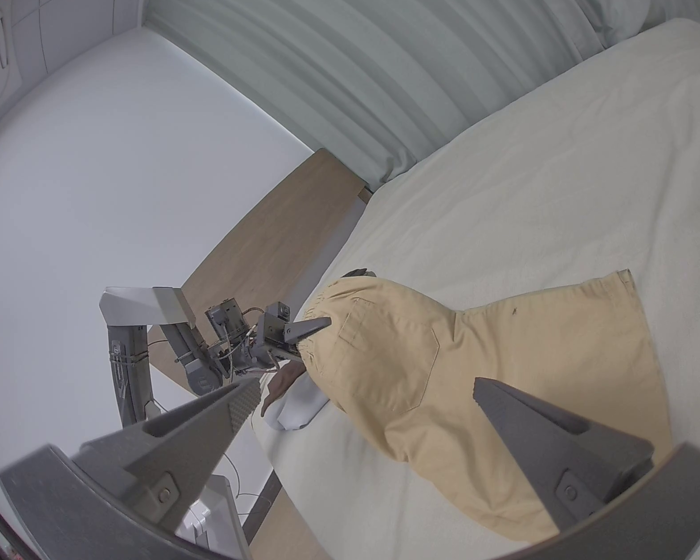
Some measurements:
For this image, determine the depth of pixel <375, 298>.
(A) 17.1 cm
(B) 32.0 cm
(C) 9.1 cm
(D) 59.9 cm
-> B
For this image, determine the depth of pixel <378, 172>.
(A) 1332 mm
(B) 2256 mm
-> A
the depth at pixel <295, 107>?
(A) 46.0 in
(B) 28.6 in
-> A
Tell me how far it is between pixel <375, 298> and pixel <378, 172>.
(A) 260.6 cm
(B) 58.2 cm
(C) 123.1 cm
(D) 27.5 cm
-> C
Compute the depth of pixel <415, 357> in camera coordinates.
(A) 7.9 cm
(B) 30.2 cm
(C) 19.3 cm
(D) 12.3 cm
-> B
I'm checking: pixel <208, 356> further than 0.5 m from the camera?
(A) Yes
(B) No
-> B
